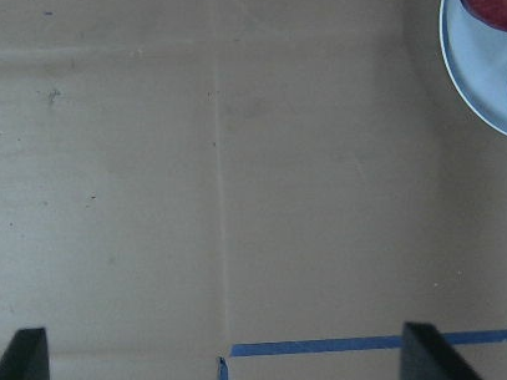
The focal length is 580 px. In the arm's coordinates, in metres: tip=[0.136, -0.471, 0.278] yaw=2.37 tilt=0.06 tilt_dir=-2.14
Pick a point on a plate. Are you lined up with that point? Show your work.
Plate: pixel (478, 52)
Going straight down, the gripper lands at: (200, 189)
Offset right in the picture ≈ 0.202 m
Offset up in the picture ≈ 0.098 m
Picture right, in the arm's axes = (cos(yaw), sin(yaw)) = (cos(2.37), sin(2.37)) = (-0.717, 0.697)
Picture up, in the arm's axes = (-sin(yaw), cos(yaw)) = (-0.697, -0.717)
Move = offset right · picture right + offset up · picture up = 0.202 · (-0.717, 0.697) + 0.098 · (-0.697, -0.717) = (-0.213, 0.071) m
New position = tip + move = (0.136, -0.471) + (-0.213, 0.071) = (-0.077, -0.400) m
Length of the move = √((-0.213)² + 0.071²) = 0.225 m
Lined up (within 0.02 m)? 0.225 ≥ 0.02, so no
